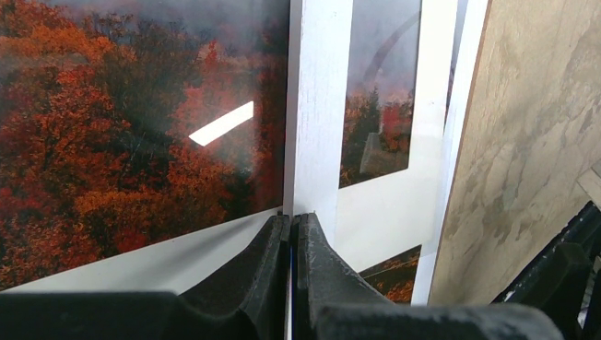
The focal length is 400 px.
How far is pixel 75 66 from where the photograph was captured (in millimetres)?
111

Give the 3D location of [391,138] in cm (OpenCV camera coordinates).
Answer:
(4.4, -1.5, 18.8)

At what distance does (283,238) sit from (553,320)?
0.604 ft

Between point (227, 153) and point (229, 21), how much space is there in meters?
0.045

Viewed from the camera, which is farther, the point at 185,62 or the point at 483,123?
the point at 483,123

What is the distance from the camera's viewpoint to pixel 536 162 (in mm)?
286

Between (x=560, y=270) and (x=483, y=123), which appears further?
(x=483, y=123)

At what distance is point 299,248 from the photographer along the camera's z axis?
0.111m

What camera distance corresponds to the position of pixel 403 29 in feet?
0.561

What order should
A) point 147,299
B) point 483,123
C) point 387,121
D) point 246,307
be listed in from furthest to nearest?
1. point 483,123
2. point 387,121
3. point 246,307
4. point 147,299

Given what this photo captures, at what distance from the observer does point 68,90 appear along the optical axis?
0.112 meters

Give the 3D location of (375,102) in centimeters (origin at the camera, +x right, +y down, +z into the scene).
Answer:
(3.4, -3.0, 17.5)

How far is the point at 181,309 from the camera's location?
0.119ft

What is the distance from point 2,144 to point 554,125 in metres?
0.323

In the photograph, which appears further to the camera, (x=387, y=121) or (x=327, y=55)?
(x=387, y=121)

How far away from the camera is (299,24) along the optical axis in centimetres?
13.9

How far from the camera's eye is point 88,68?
11.2 cm

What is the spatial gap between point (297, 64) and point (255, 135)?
0.031 metres

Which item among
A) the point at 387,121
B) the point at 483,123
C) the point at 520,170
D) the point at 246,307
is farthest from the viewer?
the point at 520,170

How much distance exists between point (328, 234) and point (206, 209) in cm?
6.0

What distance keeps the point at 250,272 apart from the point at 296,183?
7.0 cm

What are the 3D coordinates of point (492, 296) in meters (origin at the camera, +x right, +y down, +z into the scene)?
(0.153, 0.100, 0.311)

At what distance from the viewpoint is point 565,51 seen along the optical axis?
0.856ft
